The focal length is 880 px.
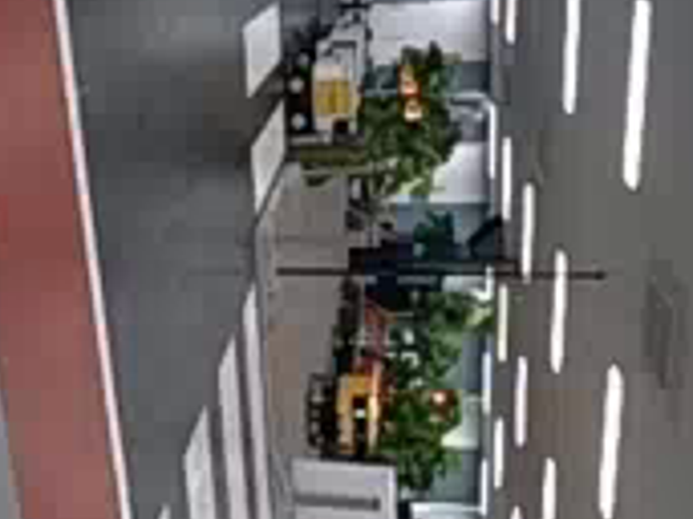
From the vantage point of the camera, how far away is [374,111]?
9.661 metres

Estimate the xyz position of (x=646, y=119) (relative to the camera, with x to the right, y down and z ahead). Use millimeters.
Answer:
(1884, -918, 6191)

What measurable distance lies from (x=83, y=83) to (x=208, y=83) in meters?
2.312

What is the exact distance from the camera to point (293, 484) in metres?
8.014

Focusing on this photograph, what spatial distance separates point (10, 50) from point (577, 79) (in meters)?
6.711

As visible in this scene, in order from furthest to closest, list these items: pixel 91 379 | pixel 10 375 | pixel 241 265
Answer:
pixel 241 265 > pixel 91 379 > pixel 10 375

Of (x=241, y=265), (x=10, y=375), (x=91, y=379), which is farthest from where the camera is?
(x=241, y=265)

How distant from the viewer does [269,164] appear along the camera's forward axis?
789.9 cm

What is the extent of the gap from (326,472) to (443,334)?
6.132 meters

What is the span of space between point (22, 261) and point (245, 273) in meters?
4.041

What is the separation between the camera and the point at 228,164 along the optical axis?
238.77 inches

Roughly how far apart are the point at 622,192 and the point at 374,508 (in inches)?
128.52

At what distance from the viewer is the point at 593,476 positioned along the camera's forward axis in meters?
7.815

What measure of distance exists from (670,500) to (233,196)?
3295 millimetres

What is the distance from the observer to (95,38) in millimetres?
3242

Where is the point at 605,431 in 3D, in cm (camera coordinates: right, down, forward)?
(194.4, 133.2, 746.9)

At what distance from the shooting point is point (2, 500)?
2425mm

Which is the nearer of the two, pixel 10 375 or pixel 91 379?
pixel 10 375

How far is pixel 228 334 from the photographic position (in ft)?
19.679

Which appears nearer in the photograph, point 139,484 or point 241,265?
point 139,484

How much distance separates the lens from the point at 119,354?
3558mm

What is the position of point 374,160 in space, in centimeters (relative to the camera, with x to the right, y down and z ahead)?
(24.0, -100.5, 907.3)
